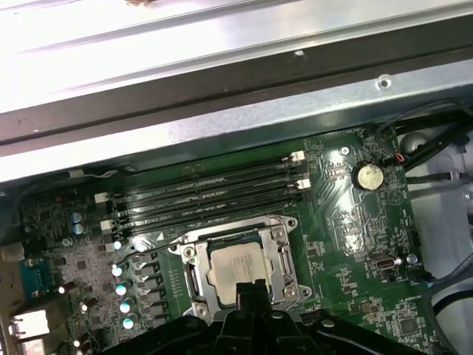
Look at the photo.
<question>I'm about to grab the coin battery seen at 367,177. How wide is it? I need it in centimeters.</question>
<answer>Best guess: 2.4 cm.</answer>
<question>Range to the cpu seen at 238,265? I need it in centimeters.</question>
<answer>22.1 cm, roughly.</answer>
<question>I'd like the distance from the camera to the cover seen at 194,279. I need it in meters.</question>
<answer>The depth is 0.225 m.</answer>
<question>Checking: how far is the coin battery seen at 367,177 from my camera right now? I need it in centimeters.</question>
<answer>The coin battery seen at 367,177 sits about 22.4 cm away.</answer>
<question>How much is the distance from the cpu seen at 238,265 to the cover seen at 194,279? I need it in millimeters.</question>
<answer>Looks like 36 mm.</answer>
